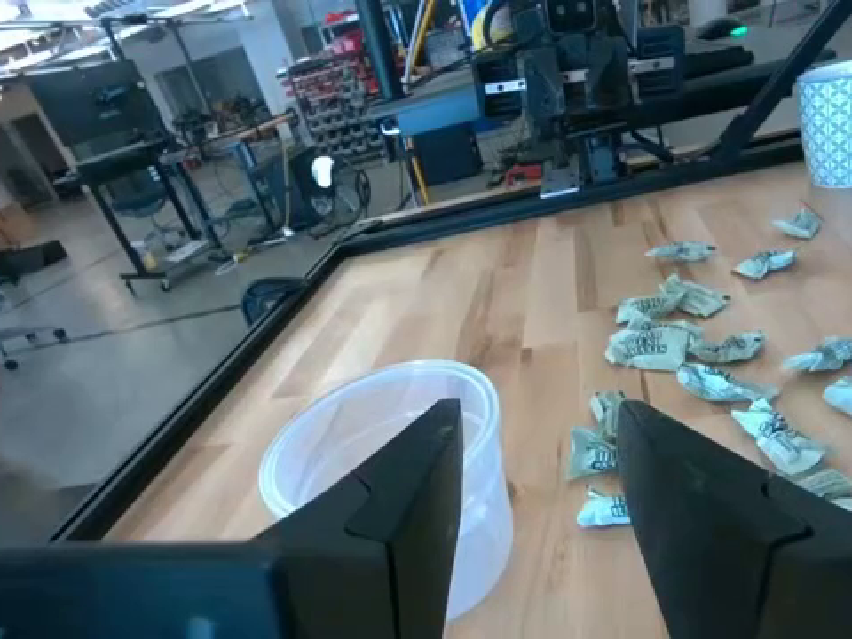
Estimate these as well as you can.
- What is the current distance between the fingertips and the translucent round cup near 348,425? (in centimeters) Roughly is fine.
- 15 centimeters
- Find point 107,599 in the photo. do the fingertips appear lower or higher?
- higher
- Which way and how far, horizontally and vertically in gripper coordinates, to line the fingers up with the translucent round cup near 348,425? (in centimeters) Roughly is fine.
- left by 7 centimeters and down by 7 centimeters
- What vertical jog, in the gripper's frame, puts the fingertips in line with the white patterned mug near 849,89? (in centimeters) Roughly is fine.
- up by 8 centimeters
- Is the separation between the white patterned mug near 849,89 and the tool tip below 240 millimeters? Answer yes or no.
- no
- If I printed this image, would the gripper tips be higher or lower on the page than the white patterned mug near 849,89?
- lower
